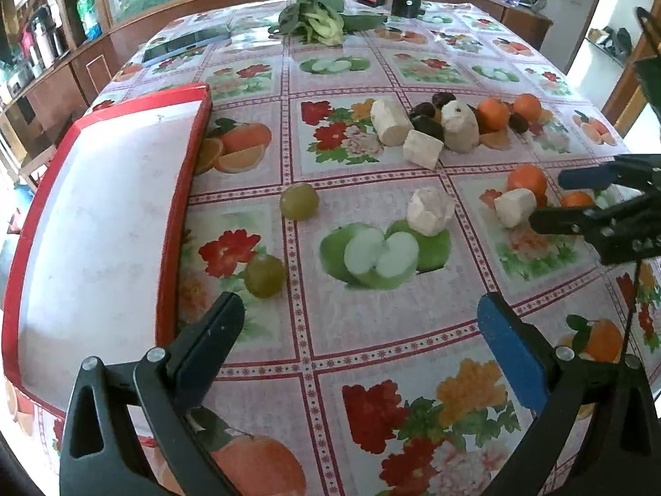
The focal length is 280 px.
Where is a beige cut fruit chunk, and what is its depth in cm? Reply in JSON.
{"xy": [391, 122], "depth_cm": 21.1}
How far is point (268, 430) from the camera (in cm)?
10.4
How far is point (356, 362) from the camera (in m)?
0.132
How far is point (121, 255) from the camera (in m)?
0.143
